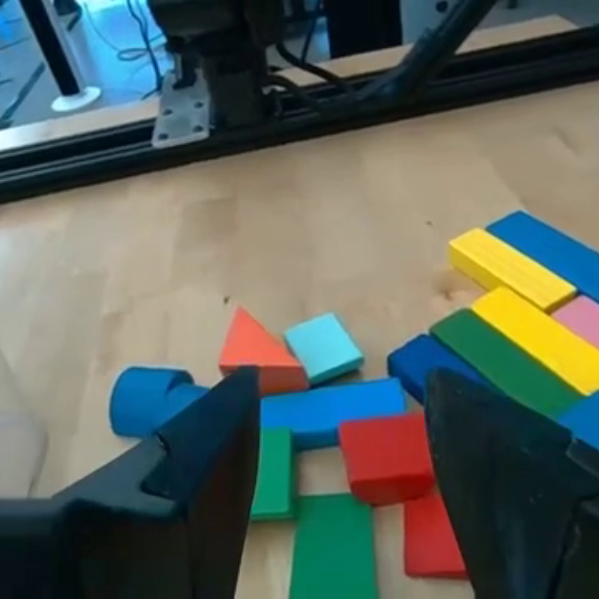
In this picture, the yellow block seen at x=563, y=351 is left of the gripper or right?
The answer is right.
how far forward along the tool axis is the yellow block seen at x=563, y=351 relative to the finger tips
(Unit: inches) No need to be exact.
About 5 inches, forward only.
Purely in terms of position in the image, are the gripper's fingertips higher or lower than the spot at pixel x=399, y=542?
In the image, the gripper's fingertips appear higher than the spot at pixel x=399, y=542.
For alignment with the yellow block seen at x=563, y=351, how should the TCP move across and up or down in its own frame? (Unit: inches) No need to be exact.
It's 4 inches right and 2 inches down in the gripper's frame.
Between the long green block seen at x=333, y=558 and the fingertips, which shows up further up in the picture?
In the picture, the fingertips appear further up.
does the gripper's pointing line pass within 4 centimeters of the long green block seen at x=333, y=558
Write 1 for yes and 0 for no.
0
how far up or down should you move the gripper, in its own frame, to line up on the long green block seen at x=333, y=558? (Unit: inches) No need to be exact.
The gripper should go 4 inches down.
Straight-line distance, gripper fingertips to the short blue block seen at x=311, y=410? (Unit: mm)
Close to 133 millimeters.
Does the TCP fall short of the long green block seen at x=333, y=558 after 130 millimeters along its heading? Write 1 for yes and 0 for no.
0
